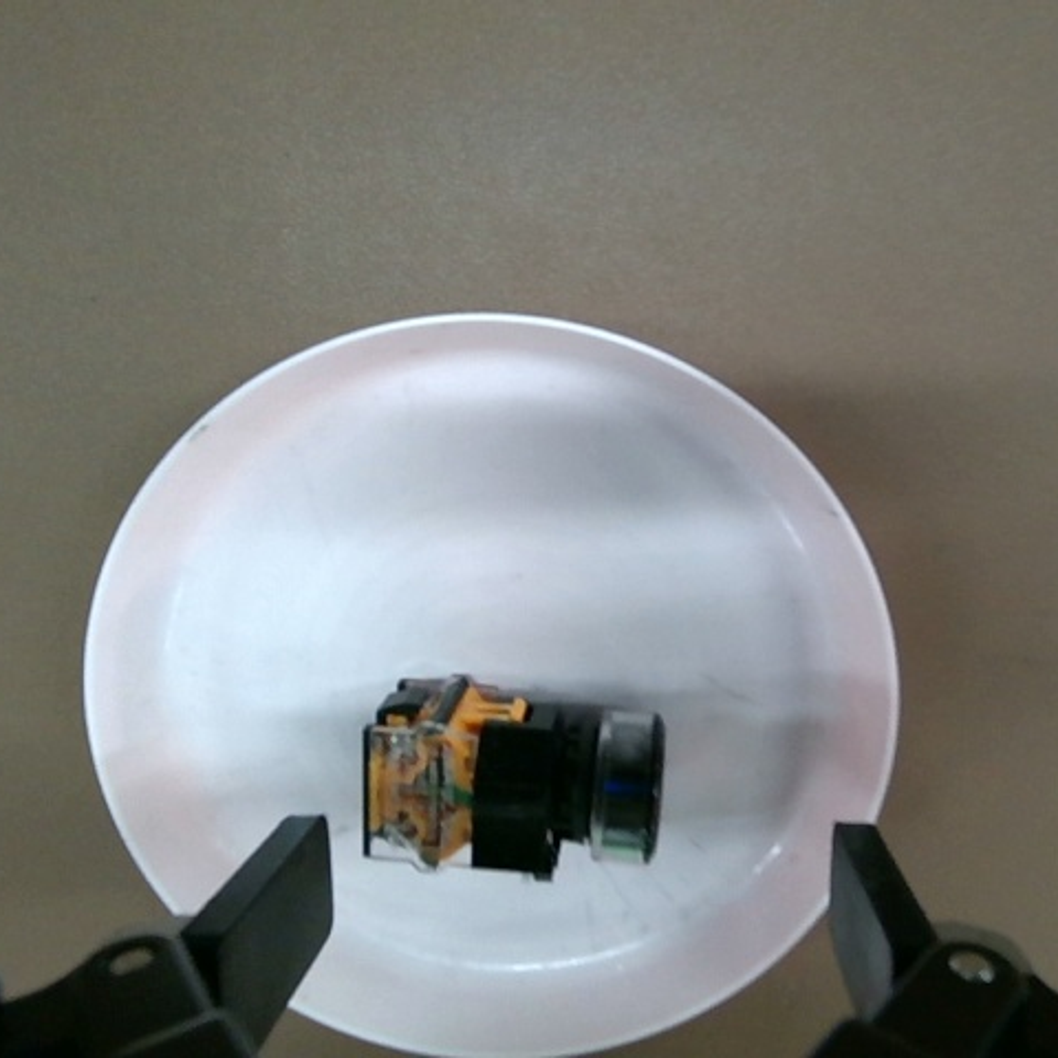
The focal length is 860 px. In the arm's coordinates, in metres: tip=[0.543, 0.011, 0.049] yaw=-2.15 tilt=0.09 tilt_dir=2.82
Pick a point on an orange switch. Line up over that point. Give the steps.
Orange switch: at (503, 776)
Where the gripper would land: (591, 779)
Gap right in the image ≈ -0.019 m
Gap up in the image ≈ 0.002 m
Image right, in the arm's axes = (cos(yaw), sin(yaw)) = (cos(-2.15), sin(-2.15)) = (-0.547, -0.837)
Image up, in the arm's axes = (-sin(yaw), cos(yaw)) = (0.837, -0.547)
Move = gap right × image right + gap up × image up = -0.019 × (-0.547, -0.837) + 0.002 × (0.837, -0.547) = (0.012, 0.015) m
Goal = tip + move = (0.543, 0.011) + (0.012, 0.015) = (0.555, 0.026) m
Distance to move = √(0.012² + 0.015²) = 0.019 m
Already lined up (within 0.02 m)? 0.019 < 0.02, so yes
